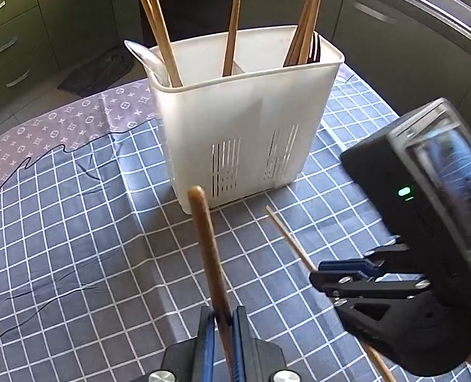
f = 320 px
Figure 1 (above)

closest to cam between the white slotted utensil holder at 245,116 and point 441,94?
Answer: The white slotted utensil holder at 245,116 sits closer.
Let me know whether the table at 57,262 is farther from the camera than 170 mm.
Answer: Yep
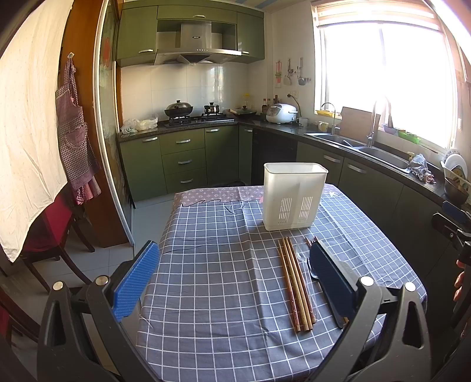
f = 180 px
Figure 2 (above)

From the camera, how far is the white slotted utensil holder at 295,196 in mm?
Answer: It's about 394 mm away.
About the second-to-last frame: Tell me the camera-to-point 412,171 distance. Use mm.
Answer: Somewhere near 100 mm.
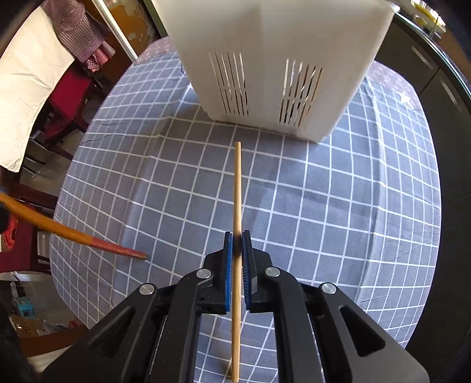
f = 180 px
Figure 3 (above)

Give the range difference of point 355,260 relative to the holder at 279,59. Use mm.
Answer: 51 mm, approximately.
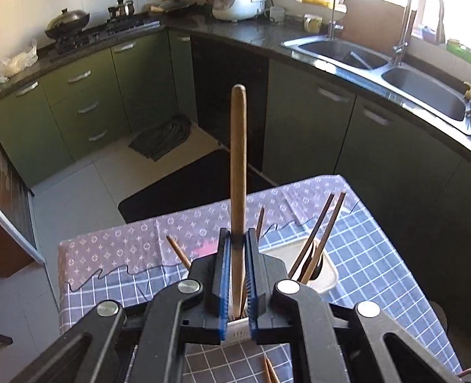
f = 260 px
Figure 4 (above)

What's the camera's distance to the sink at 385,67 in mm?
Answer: Around 829 mm.
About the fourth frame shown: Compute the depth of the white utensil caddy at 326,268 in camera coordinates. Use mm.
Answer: The depth is 242 mm.
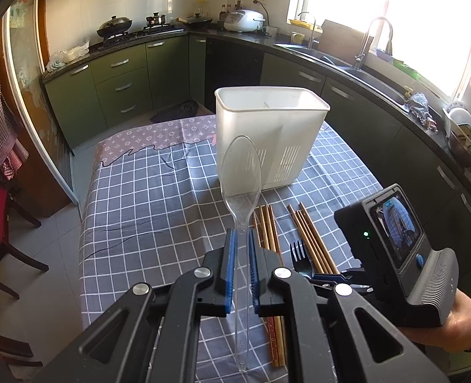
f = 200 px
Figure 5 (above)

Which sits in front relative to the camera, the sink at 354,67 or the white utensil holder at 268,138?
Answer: It's the white utensil holder.
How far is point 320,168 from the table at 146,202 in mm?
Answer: The distance is about 334 mm.
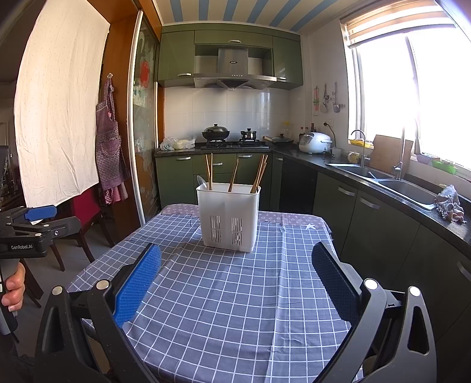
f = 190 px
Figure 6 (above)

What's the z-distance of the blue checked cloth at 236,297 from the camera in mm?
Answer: Roughly 313 mm from the viewpoint.
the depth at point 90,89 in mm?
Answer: Close to 903 mm.
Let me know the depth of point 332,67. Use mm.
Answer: Depth: 1460 mm.
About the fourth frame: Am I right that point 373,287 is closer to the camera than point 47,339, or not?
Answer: Yep
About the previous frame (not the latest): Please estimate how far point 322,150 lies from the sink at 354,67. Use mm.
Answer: Best guess: 944 mm.
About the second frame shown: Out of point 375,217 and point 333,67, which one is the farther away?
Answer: Probably point 333,67.
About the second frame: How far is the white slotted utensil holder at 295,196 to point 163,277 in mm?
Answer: Roughly 333 mm.
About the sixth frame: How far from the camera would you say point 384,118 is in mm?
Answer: Approximately 1094 mm.
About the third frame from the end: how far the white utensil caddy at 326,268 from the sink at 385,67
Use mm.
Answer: approx 971 mm
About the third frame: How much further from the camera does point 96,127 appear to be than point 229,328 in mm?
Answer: Estimated 92 mm.
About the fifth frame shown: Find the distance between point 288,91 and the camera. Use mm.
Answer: 249 mm or so.
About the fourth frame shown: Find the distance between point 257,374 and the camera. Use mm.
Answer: 292 mm, roughly.
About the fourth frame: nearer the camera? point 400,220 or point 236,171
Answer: Point 236,171 is closer to the camera.
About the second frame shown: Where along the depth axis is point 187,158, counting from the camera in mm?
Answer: It's about 1843 mm away.
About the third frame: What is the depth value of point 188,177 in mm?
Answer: It's about 181 mm away.
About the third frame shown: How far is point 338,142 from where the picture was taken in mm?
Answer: I'd say 169 mm.
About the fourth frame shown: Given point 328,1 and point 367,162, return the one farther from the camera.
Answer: Probably point 328,1.
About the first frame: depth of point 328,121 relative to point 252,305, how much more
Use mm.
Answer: Around 148 mm, I think.
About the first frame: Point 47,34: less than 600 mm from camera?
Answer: Nope
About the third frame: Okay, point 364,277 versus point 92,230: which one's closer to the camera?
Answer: Going with point 364,277.
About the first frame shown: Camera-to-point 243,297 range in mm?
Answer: I'd estimate 275 mm.
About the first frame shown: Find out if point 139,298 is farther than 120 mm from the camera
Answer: Yep
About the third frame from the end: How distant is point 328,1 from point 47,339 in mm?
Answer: Somewhere around 2261 mm.
